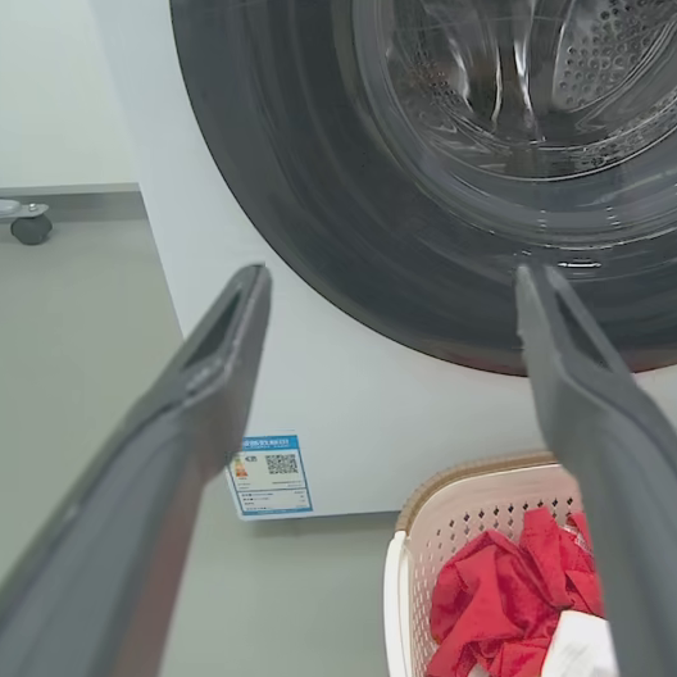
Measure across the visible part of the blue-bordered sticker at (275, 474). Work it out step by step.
True size ~ 6.8 cm
Edge pixels: (230, 481), (304, 471)
Size in pixels = sqrt((304 - 230)**2 + (481 - 471)**2) = 75 px
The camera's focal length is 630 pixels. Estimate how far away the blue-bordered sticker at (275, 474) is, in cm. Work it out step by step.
Distance from the camera = focal length * true size / size in pixels = 630 * 6.8 / 75 = 57.1 cm
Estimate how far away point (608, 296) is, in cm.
44.1
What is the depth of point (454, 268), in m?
0.432
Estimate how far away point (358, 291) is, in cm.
42.4
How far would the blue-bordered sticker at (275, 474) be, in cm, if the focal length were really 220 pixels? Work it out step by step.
Distance from the camera = focal length * true size / size in pixels = 220 * 6.8 / 75 = 19.9 cm
